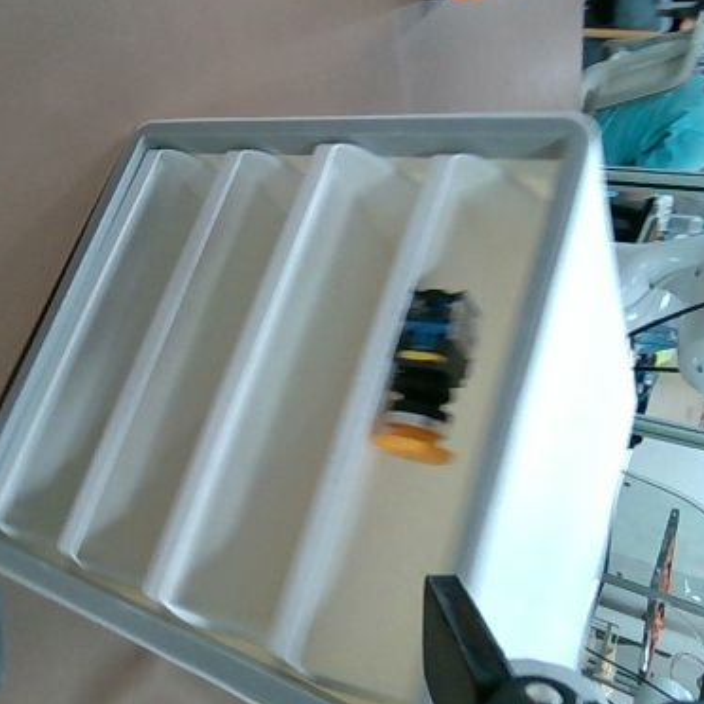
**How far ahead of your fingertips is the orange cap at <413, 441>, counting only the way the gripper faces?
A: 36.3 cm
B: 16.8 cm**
B

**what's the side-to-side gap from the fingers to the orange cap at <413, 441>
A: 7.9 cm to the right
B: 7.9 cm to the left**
A

